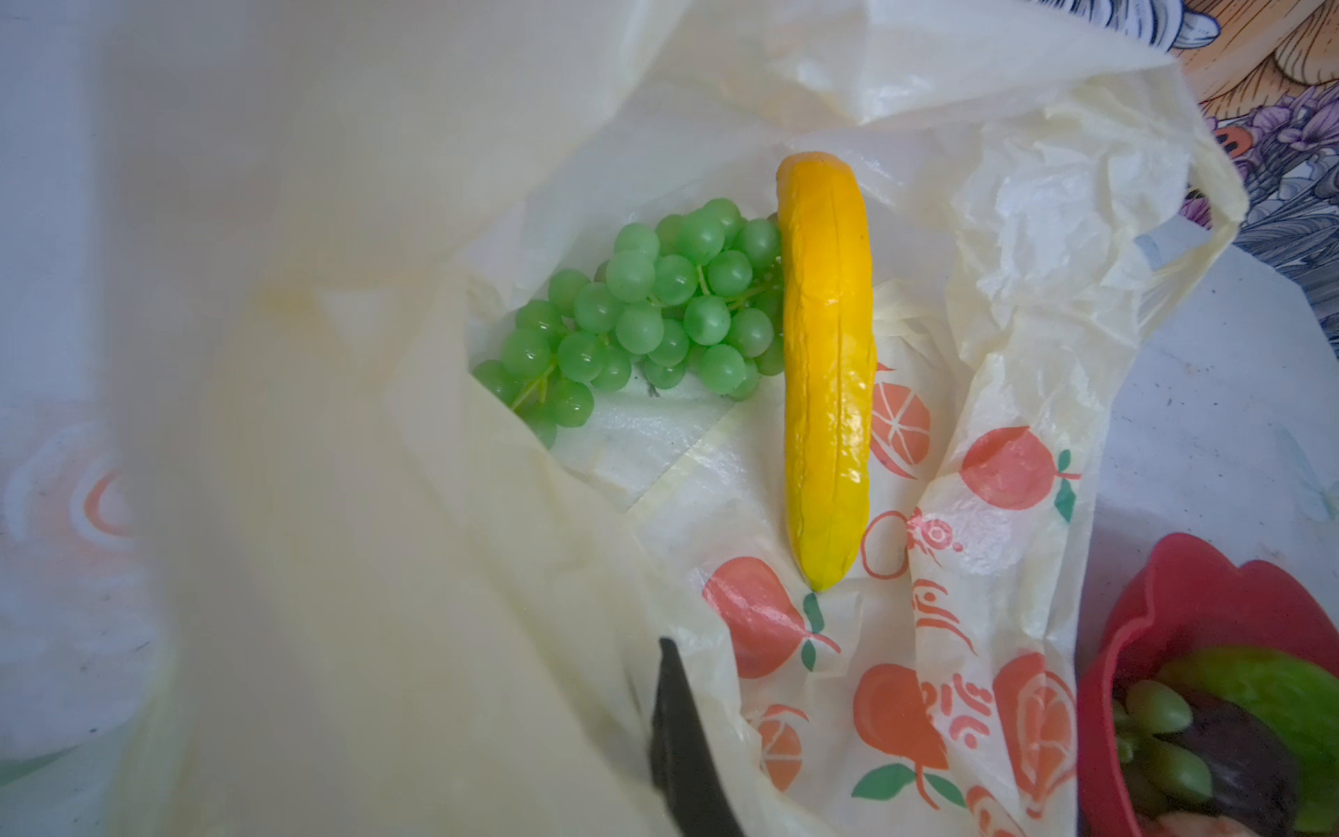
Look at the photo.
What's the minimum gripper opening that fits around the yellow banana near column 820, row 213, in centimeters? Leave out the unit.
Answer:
3.2
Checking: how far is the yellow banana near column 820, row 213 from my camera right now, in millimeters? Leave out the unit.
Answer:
175
